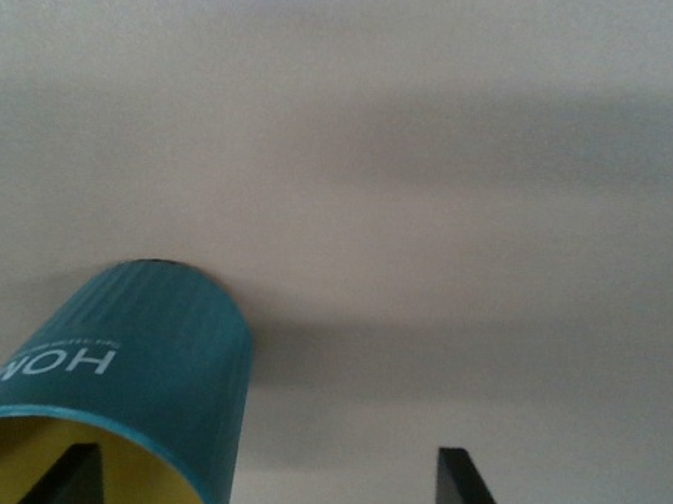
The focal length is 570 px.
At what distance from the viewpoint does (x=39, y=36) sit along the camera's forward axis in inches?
7.21

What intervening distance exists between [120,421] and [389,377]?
0.127m

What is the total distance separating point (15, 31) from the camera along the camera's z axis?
182 millimetres

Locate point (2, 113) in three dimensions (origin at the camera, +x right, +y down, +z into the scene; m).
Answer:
(-0.115, -0.048, 0.192)

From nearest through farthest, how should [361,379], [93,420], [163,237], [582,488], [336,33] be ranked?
[93,420] < [336,33] < [163,237] < [361,379] < [582,488]

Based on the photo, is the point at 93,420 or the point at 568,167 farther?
the point at 568,167

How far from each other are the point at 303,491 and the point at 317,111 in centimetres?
16.8

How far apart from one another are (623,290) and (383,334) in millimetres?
93

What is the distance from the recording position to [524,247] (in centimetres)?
21.5

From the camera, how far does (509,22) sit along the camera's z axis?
0.608 ft

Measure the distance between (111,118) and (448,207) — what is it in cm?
12.2

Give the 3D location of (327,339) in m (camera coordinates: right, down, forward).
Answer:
(-0.004, 0.035, 0.227)

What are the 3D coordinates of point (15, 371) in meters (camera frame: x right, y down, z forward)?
(-0.084, 0.031, 0.145)

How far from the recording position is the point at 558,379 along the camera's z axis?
23.7cm

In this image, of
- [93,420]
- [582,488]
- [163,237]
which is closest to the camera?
[93,420]

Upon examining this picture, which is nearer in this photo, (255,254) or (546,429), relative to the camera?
(255,254)

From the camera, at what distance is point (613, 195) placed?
208 millimetres

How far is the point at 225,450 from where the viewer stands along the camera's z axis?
0.161m

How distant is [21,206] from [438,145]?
0.499ft

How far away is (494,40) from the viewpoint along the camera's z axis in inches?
7.38

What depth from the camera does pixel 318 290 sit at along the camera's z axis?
219 millimetres

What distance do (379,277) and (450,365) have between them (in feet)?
0.163

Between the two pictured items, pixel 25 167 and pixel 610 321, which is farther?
pixel 610 321
